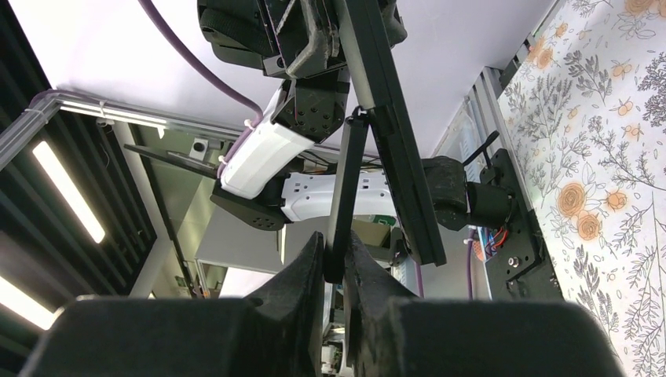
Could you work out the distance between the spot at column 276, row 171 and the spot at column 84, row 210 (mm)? approx. 3092 mm
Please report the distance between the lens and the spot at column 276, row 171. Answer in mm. approx. 428 mm
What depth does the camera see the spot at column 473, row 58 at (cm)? approx. 64.4 cm
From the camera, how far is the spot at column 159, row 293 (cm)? approx. 414.3 cm
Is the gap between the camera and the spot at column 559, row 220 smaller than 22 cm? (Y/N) N
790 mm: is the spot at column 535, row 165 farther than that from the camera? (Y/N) N
